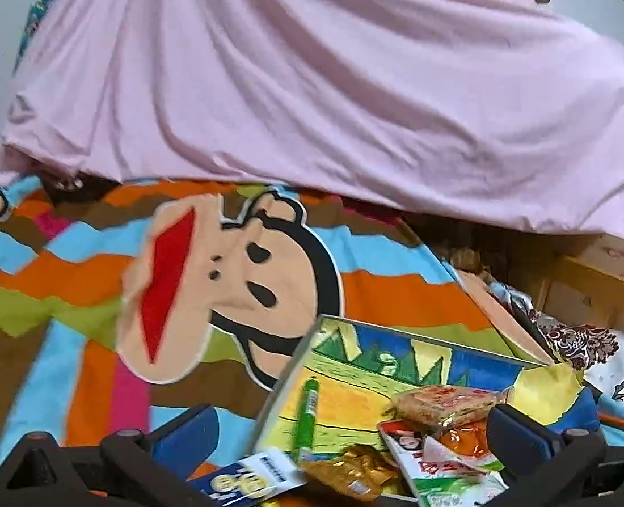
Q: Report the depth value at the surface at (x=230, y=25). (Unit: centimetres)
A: 74.2cm
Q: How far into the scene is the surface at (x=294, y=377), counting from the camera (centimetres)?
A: 43.3cm
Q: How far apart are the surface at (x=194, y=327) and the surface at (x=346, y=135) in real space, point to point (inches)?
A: 16.9in
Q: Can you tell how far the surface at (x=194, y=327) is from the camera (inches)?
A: 17.3in
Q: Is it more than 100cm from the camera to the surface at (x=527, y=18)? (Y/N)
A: N
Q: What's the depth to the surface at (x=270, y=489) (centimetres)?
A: 26.3cm
